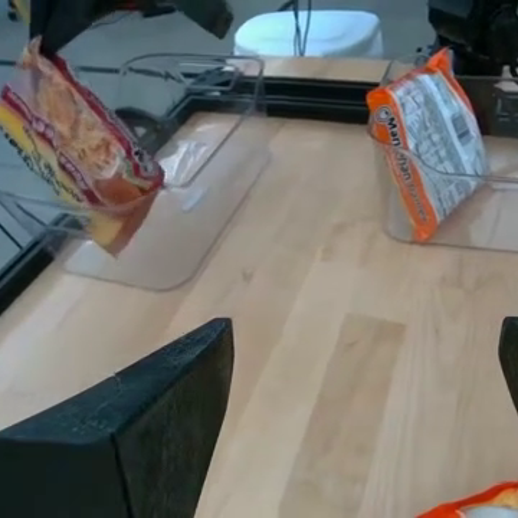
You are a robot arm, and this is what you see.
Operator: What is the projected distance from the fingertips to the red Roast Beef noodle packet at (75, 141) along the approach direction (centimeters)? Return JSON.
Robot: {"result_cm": 22.1}
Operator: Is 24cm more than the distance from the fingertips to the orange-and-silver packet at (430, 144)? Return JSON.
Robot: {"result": false}
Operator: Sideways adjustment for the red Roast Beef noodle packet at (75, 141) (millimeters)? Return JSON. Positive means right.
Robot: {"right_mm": -178}
